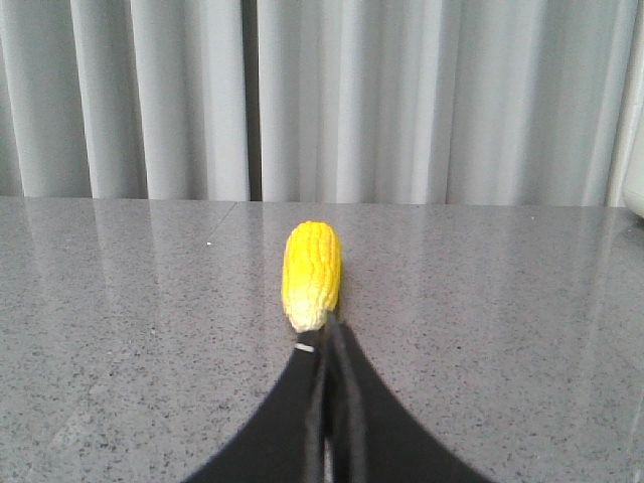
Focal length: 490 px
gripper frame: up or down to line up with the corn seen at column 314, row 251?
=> You'd move down.
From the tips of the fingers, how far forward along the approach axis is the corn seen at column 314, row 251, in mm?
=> It's 280 millimetres.
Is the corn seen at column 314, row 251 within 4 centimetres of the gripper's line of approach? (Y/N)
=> N
